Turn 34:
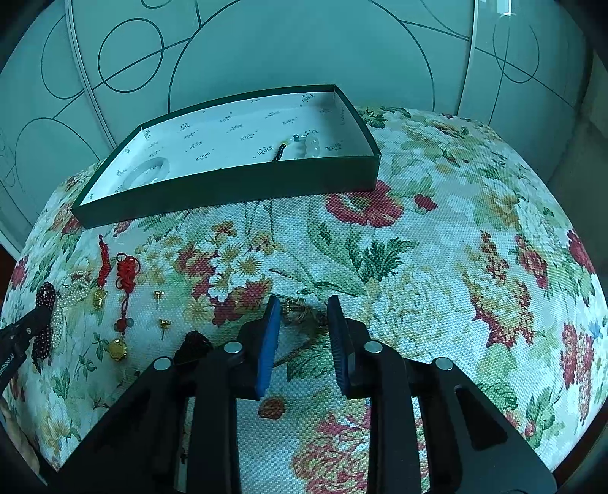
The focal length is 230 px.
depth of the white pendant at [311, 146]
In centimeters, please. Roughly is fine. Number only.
22
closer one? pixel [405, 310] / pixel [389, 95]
pixel [405, 310]
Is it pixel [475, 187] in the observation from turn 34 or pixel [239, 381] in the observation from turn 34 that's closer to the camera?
pixel [239, 381] in the observation from turn 34
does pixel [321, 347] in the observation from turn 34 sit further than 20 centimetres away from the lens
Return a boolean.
False
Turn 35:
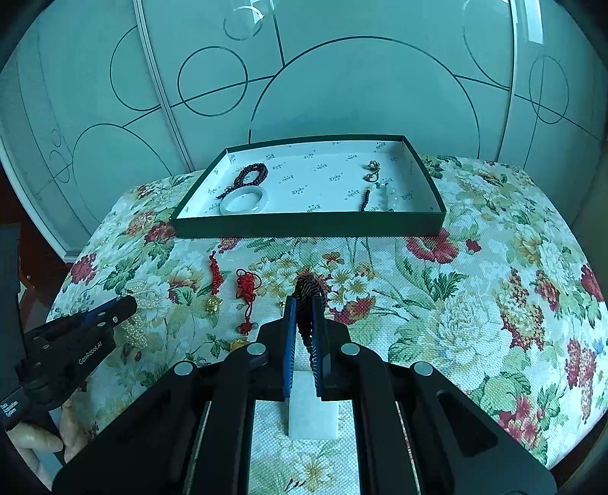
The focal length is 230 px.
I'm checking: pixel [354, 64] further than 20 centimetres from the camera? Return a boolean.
True
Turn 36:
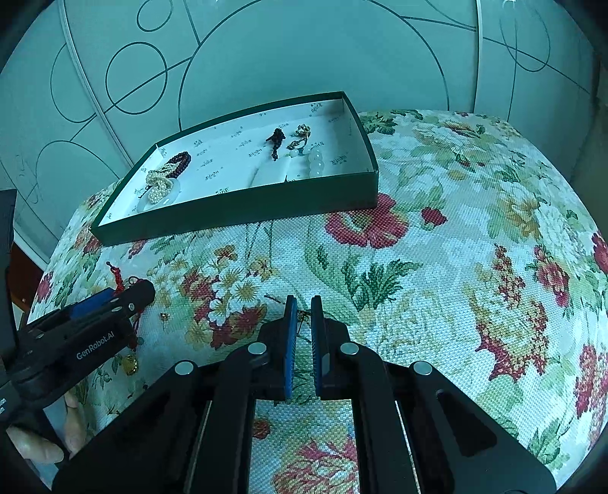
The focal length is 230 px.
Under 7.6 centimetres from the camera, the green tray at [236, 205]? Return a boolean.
False
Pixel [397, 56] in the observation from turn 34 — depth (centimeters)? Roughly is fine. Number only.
27
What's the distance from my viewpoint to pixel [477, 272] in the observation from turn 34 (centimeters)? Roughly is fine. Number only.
14
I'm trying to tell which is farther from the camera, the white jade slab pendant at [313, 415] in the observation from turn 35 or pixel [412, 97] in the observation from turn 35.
pixel [412, 97] in the observation from turn 35
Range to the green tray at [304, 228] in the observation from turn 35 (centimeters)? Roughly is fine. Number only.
25
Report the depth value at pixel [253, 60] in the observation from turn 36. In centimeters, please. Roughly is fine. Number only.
27
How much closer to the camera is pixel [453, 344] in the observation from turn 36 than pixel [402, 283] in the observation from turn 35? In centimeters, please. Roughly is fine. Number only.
10
